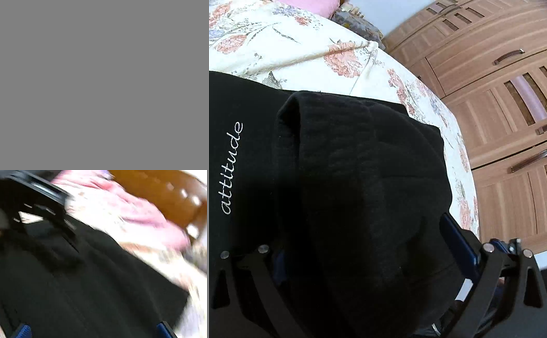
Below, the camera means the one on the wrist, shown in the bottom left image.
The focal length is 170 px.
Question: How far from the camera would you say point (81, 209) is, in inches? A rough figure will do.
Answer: 26 in

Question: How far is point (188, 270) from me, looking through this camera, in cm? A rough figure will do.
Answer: 47 cm

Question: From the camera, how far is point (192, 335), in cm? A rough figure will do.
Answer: 25 cm

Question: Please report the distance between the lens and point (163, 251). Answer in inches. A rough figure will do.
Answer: 21 in

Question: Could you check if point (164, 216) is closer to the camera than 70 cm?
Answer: nope

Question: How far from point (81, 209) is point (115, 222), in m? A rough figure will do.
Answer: 0.15 m

